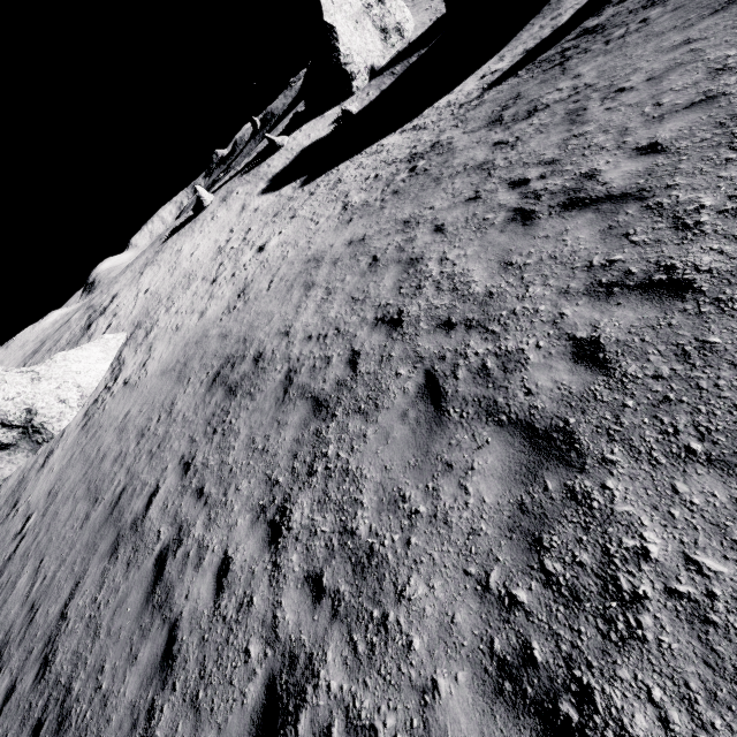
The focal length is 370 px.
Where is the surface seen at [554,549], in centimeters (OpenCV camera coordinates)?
(156, 152, 308)

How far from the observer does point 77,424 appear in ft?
53.0

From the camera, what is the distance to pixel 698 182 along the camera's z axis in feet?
15.2

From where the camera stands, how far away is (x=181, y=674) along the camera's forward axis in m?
4.78

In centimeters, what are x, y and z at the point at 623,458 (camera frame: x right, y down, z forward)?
(220, 78, 319)

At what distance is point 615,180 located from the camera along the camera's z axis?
5.77 metres

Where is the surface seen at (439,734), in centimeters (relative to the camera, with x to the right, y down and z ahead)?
(54, 278, 280)

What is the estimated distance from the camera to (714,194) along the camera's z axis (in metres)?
4.36

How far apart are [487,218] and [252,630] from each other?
807cm

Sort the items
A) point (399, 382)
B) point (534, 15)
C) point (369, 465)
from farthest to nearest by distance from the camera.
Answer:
point (534, 15) > point (399, 382) > point (369, 465)

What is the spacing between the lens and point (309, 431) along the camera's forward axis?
652 cm

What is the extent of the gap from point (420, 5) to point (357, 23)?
46.4 feet

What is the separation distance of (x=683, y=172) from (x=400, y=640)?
6.64 m

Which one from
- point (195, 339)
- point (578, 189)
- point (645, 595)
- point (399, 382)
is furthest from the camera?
point (195, 339)

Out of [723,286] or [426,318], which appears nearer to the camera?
[723,286]

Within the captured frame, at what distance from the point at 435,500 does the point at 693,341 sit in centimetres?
293

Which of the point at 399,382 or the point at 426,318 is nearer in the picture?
the point at 399,382

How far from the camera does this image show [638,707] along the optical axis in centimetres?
227

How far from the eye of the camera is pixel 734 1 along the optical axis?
7297 mm

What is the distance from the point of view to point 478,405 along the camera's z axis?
15.0 feet

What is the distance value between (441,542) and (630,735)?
70.7 inches

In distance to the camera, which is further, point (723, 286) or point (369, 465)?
point (369, 465)

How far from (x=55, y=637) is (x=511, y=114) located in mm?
17792
